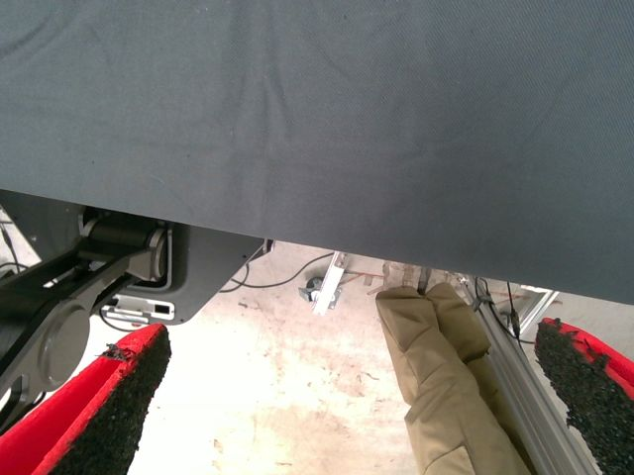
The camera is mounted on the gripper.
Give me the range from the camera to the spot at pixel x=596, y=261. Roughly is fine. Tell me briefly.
It's roughly 26 centimetres from the lens.
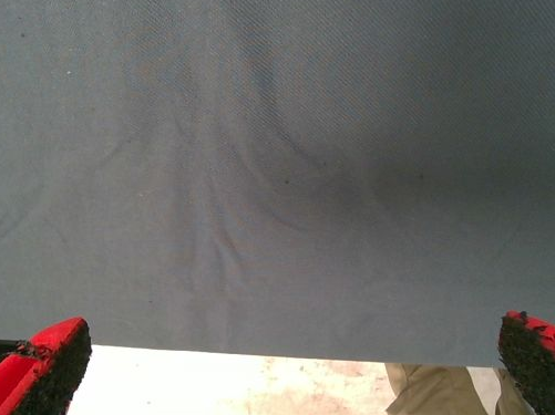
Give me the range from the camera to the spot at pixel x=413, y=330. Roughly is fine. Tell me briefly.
It's roughly 26 centimetres from the lens.
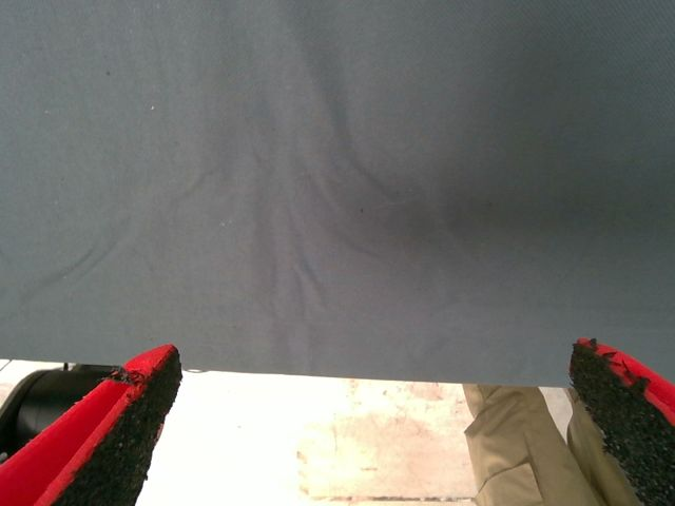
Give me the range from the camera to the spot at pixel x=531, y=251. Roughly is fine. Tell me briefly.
It's roughly 22 centimetres from the lens.
